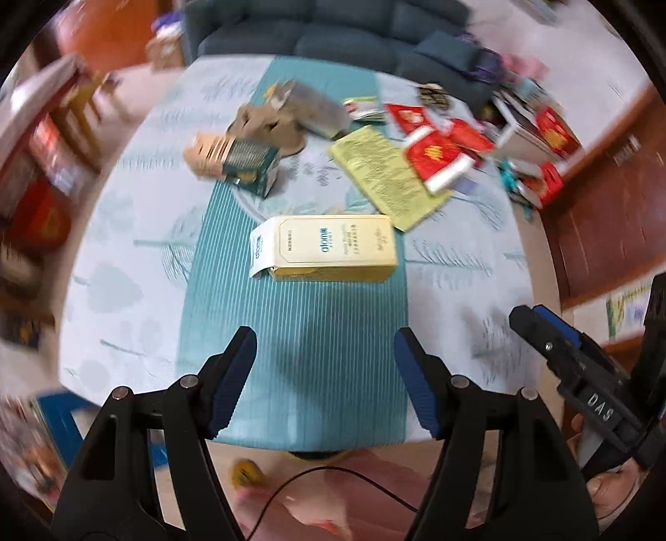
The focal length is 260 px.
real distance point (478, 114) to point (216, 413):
204.0 centimetres
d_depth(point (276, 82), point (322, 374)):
16.3 centimetres
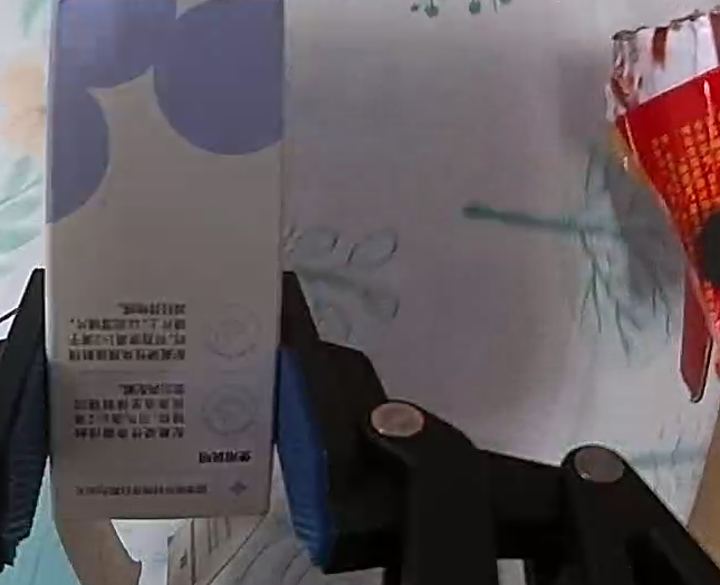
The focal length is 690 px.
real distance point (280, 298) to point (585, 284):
14.4 centimetres
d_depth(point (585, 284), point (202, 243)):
12.1 centimetres
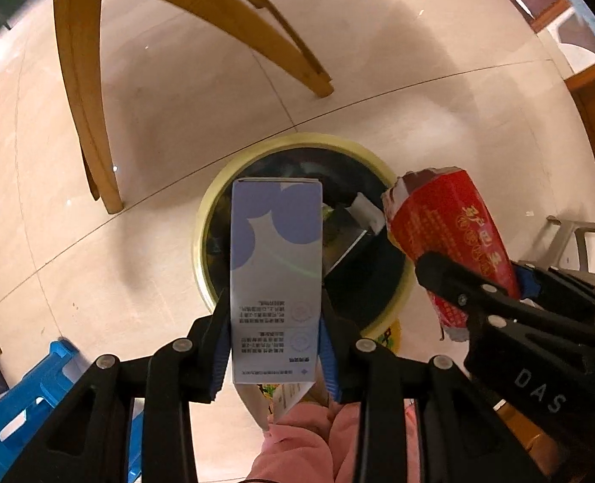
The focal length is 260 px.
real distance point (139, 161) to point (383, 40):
69.8 centimetres
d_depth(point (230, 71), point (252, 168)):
22.7 centimetres
